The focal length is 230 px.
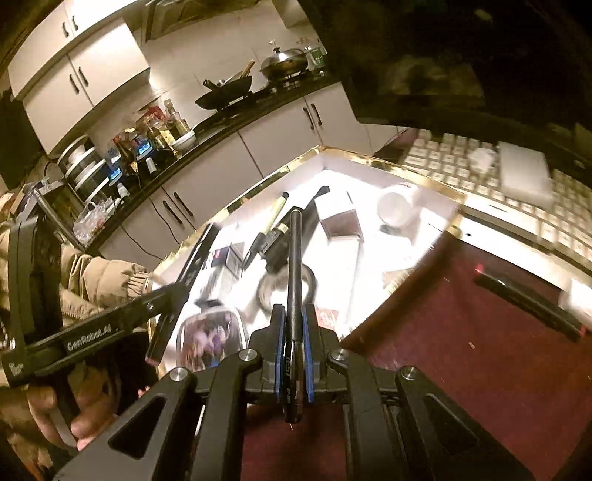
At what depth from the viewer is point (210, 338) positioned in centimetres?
17.6

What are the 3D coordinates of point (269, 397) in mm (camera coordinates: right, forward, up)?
(-8, 66, -50)

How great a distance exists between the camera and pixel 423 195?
20.4 cm

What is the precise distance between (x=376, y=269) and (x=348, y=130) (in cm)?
121.5

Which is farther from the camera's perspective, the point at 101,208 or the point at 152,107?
the point at 152,107

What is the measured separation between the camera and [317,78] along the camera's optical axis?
0.933m

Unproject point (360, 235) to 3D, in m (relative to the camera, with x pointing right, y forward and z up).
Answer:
(0.061, 0.196, 0.014)

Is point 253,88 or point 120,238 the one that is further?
point 253,88

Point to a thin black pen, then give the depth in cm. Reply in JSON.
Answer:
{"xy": [295, 259], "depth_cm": 14.4}

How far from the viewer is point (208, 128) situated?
3.122 ft

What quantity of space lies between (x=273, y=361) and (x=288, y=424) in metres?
0.109

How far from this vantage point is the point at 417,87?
0.201 meters

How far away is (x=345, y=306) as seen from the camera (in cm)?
15.3

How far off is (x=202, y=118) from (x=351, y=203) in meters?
1.312

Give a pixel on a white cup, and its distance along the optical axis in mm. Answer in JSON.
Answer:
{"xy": [398, 207], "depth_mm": 174}

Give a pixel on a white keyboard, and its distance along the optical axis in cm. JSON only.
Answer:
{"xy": [453, 168], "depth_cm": 20.2}

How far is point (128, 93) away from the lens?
78.1 centimetres

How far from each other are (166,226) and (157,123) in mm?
549

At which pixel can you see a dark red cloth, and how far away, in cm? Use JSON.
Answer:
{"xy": [463, 352], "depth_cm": 12.2}

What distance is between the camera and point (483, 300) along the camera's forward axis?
0.137 meters

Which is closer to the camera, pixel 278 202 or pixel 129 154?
pixel 278 202
